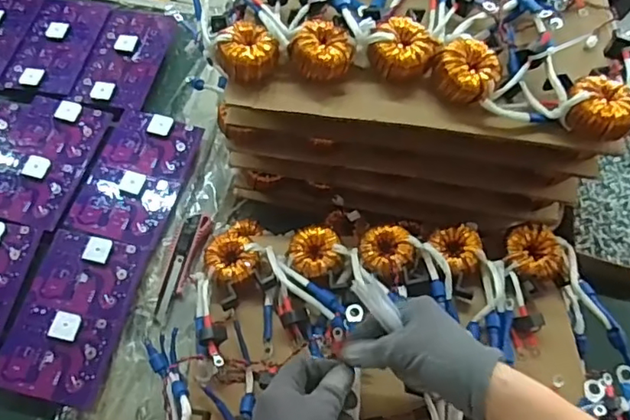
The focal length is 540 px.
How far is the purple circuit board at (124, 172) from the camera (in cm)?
75.2
